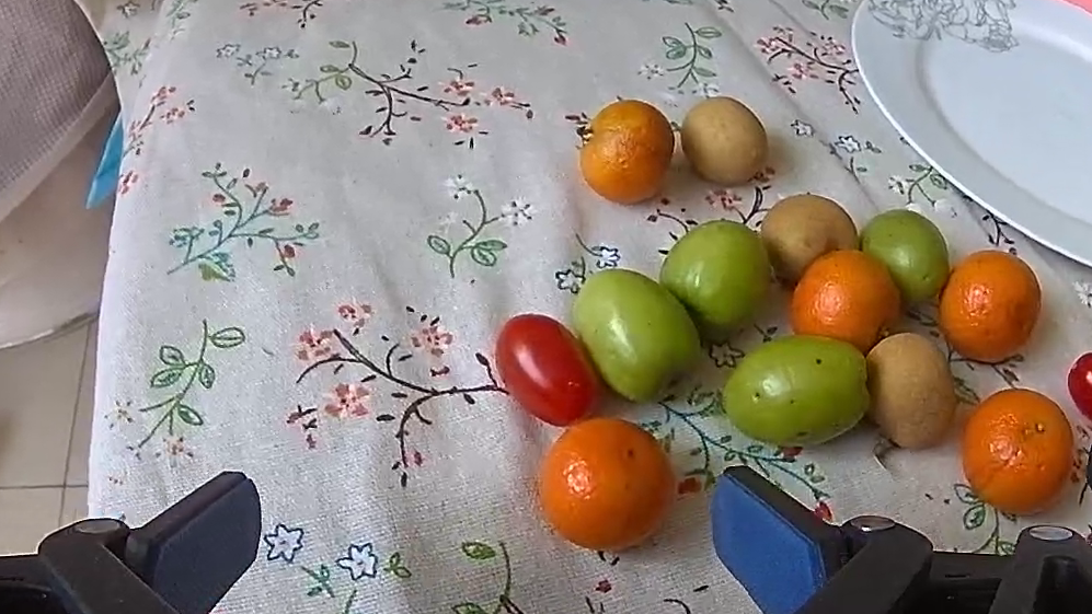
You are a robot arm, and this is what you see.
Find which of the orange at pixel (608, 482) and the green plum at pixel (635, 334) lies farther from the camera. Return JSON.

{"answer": "green plum"}

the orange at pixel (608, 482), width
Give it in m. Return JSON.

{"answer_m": 0.030}

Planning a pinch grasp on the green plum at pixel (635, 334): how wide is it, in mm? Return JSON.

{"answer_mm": 34}

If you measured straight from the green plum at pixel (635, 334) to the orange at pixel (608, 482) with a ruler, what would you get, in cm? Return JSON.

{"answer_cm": 4.1}

